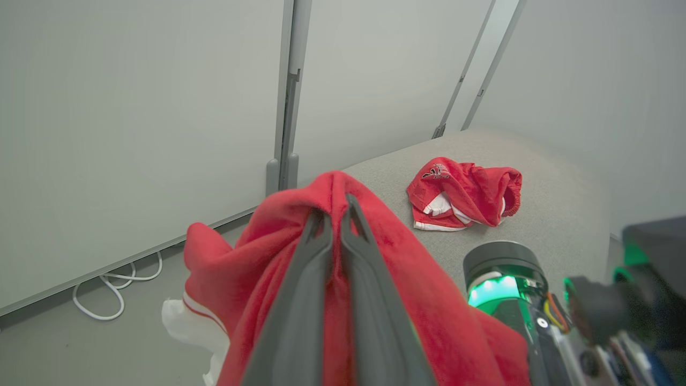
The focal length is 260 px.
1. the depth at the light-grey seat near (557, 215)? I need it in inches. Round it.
23 in
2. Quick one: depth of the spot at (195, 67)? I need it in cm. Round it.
52 cm
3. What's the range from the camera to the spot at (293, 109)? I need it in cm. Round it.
75 cm
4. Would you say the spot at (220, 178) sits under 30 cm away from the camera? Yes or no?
no
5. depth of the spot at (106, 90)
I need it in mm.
431 mm
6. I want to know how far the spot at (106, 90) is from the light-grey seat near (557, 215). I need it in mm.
927 mm
